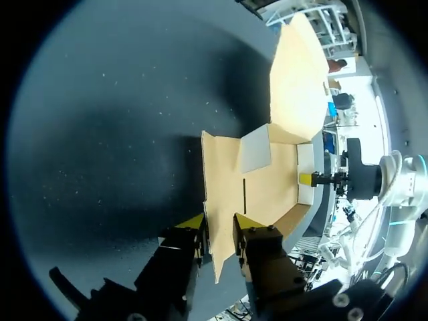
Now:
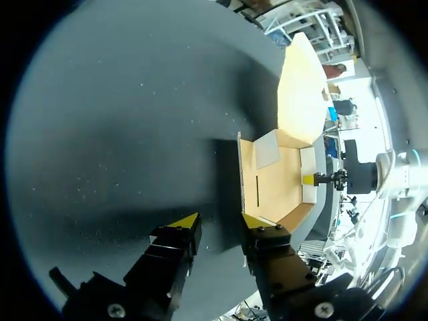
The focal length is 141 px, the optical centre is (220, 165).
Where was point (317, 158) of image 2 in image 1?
[315, 155]
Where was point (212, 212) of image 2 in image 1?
hidden
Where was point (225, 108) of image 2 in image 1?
[202, 98]
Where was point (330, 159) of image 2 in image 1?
[327, 155]
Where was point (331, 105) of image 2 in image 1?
[330, 100]
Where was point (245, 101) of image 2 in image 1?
[231, 90]
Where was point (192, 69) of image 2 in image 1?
[165, 55]
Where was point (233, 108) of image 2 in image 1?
[213, 98]
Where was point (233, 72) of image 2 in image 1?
[217, 58]
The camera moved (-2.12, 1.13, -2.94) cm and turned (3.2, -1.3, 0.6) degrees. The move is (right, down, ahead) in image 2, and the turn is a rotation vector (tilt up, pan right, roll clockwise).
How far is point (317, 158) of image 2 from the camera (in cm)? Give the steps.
In image 1: (315, 155)
Lens distortion: too large to triangulate
Depth by eye ~ 45.3 cm
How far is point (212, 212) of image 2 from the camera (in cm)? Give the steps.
In image 1: hidden, so can't triangulate
Depth by eye ~ 14.4 cm
